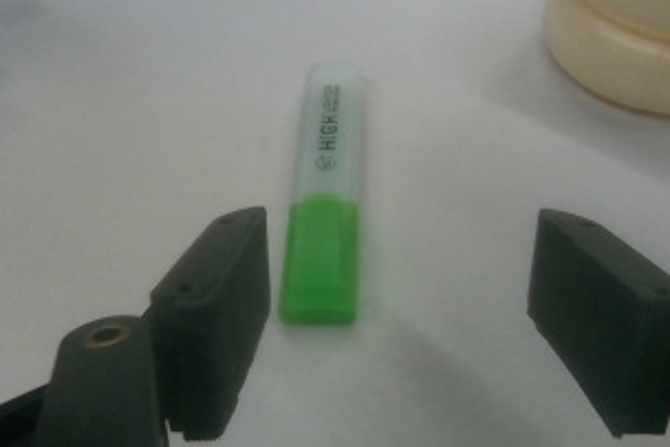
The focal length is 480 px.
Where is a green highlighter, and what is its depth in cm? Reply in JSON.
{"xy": [322, 254], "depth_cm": 15.6}
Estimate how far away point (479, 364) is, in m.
0.143
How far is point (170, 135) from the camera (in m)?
0.211
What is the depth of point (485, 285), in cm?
15.8
